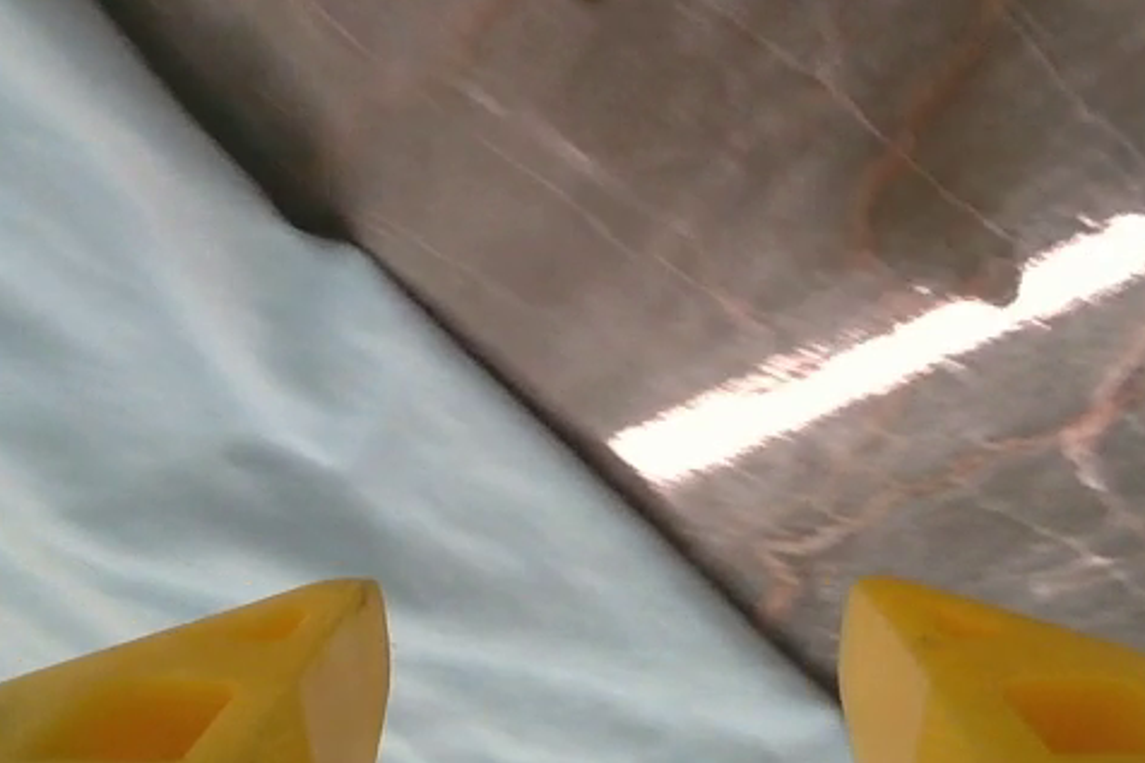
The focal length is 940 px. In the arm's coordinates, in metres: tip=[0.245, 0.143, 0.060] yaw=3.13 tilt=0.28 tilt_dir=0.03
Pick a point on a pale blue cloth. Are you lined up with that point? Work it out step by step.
Pale blue cloth: at (131, 410)
Spot straight below the gripper: (704, 368)
Error right in the image ~ -0.102 m
Error up in the image ~ -0.023 m
Image right, in the arm's axes = (cos(yaw), sin(yaw)) = (cos(3.13), sin(3.13)) = (-1.000, 0.012)
Image up, in the arm's axes = (-sin(yaw), cos(yaw)) = (-0.012, -1.000)
Move = error right * image right + error up * image up = -0.102 * (-1.000, 0.012) + (-0.023) * (-0.012, -1.000) = (0.102, 0.022) m
Target = tip + move = (0.245, 0.143) + (0.102, 0.022) = (0.347, 0.165) m
Length of the move = sqrt(0.102**2 + 0.022**2) = 0.104 m
Lined up (within 0.02 m)? 0.104 >= 0.02, so no
